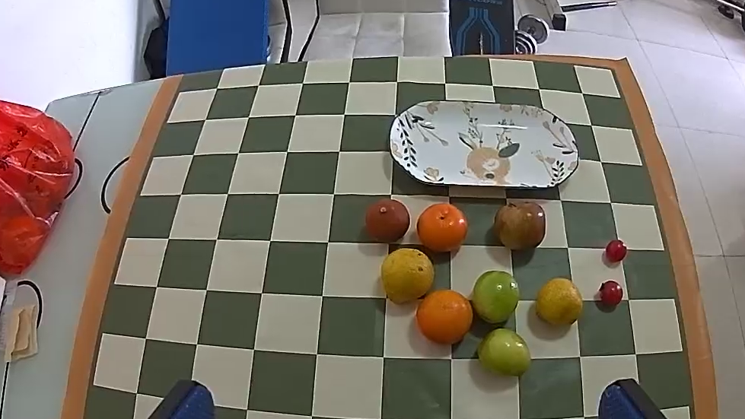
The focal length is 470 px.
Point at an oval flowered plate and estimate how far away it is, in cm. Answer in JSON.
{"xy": [485, 143], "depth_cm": 67.0}
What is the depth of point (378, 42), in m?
1.24
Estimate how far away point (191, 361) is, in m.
0.53
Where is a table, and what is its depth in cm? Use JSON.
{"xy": [21, 399], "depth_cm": 48.7}
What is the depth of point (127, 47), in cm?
106.4
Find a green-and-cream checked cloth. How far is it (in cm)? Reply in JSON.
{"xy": [280, 338], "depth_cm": 54.5}
